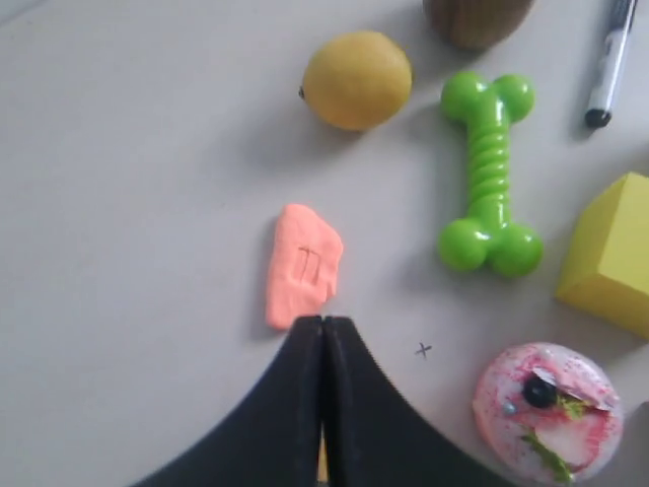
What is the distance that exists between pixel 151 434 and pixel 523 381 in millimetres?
208

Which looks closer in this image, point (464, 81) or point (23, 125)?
point (464, 81)

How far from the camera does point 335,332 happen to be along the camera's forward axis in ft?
0.35

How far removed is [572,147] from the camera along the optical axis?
339 mm

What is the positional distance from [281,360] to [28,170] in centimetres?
33.6

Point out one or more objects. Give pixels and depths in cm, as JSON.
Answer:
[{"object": "clay", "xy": [303, 265], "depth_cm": 30.9}]

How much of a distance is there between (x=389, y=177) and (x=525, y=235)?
9.5 cm

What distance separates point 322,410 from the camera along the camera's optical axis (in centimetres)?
10.1

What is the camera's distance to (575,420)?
0.24 meters

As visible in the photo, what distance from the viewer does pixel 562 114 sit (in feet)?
1.14

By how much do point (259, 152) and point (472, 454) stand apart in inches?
9.06

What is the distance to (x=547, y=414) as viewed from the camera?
0.24 meters

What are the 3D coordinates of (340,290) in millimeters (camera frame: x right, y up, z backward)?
(11, -44, -315)

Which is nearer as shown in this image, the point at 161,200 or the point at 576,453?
the point at 576,453

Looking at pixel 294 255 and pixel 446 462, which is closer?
pixel 446 462

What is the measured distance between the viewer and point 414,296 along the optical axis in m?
0.31

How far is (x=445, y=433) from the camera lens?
0.933 feet

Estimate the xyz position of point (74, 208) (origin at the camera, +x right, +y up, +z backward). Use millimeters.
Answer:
(-169, 9, -344)
